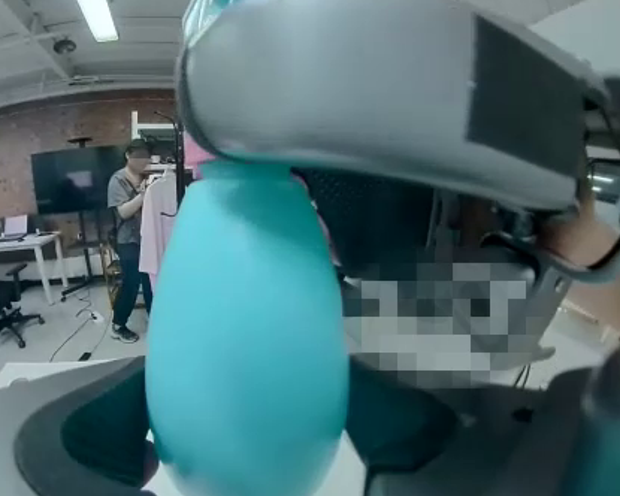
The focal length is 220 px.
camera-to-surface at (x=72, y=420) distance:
2 centimetres
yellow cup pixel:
not in the image
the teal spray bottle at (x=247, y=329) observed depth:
5 centimetres
